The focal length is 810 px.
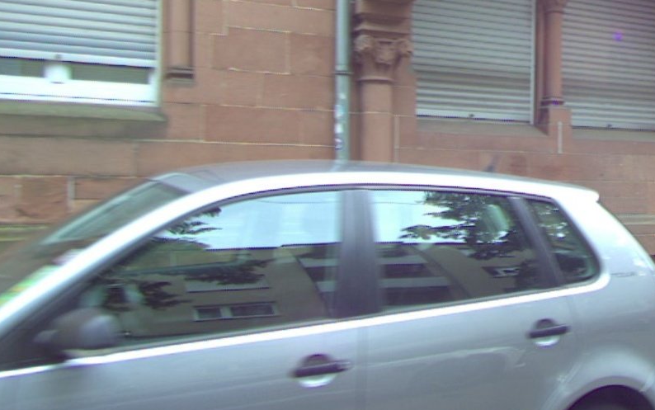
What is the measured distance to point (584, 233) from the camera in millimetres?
3174

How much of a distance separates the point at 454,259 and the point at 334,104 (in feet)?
8.45

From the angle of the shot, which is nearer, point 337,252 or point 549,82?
point 337,252

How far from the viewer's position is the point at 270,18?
20.3ft

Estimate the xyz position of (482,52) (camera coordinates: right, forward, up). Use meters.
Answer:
(1.37, 7.08, 1.31)

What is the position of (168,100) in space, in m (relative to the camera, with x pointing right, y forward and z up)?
(-1.08, 5.99, 0.71)

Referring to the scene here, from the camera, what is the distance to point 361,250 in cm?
284

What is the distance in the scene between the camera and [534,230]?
126 inches

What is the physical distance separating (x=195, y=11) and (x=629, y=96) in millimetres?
4288

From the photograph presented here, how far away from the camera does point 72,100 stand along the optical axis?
19.2 feet

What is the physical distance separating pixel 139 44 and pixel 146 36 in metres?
0.09

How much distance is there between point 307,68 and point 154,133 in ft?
3.95

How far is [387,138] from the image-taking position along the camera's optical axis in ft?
21.3

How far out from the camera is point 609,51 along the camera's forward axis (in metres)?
7.60

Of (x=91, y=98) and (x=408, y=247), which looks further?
(x=91, y=98)

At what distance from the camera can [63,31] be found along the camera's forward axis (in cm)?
597

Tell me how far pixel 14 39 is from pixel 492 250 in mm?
3819

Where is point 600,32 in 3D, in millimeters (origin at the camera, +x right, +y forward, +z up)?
(2636, 7545, 1616)

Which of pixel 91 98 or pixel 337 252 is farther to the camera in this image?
pixel 91 98

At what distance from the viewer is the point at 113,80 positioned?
20.2ft

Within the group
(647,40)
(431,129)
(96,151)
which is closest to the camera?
(96,151)

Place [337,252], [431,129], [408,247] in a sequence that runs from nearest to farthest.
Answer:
[337,252], [408,247], [431,129]

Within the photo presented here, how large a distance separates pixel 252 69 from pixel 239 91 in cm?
18
